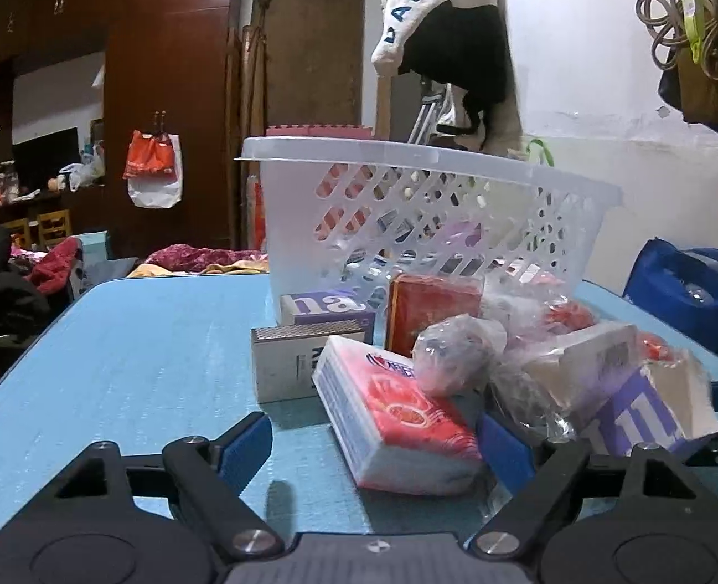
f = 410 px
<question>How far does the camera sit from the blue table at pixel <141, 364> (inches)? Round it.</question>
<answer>9 in</answer>
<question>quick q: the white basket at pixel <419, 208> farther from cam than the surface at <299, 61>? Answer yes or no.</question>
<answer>no</answer>
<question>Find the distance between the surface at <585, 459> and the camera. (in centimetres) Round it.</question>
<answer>8 cm</answer>
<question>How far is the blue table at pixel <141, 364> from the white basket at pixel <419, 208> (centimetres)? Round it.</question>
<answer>20 cm</answer>
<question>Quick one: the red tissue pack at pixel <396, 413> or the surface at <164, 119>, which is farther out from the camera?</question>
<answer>the surface at <164, 119></answer>
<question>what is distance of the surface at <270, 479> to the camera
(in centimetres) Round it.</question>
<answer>16 cm</answer>
